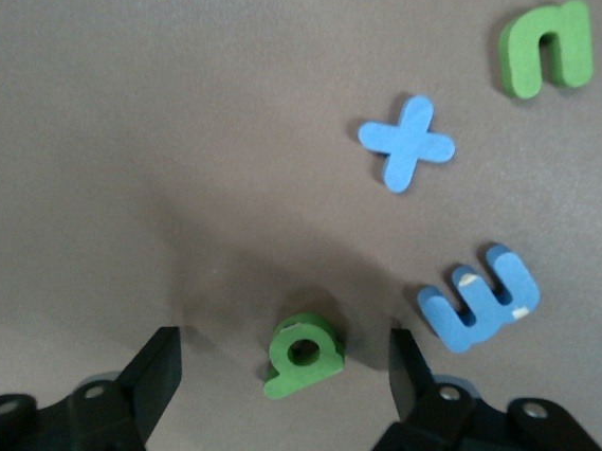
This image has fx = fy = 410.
Need the left-right offset of the small green letter near (305, 356) wrt the fingertips.

0.9 centimeters to the right

How far above or below the gripper's pointing line is the small green letter near (305, 356) in the wrist camera image?

0.7 centimeters up

